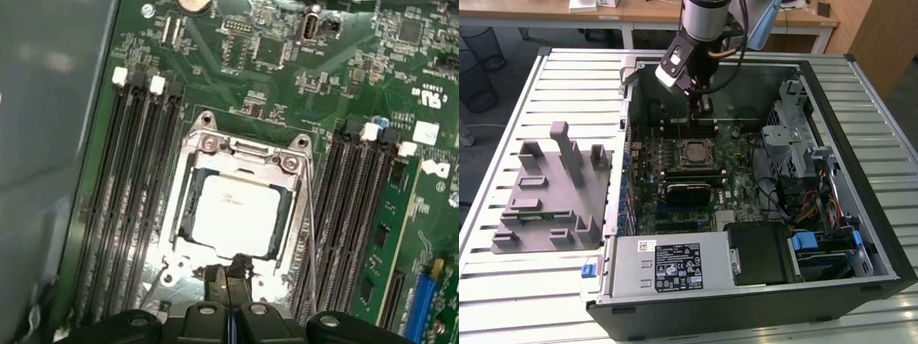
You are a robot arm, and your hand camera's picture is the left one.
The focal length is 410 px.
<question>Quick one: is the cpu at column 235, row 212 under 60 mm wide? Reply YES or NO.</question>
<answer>YES</answer>
